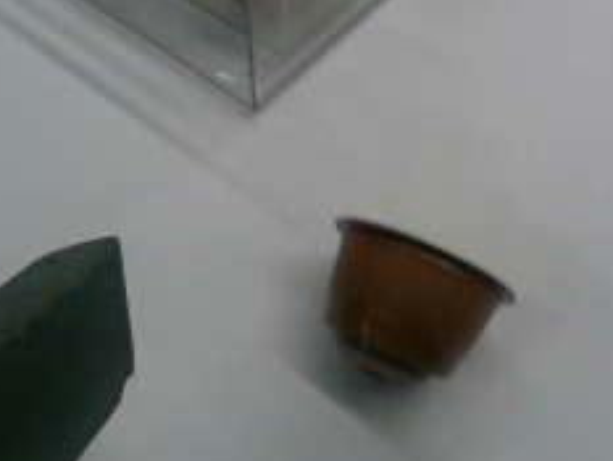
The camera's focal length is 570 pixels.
[INFO] the brown coffee capsule or the spot at <385, 30> nearer camera: the brown coffee capsule
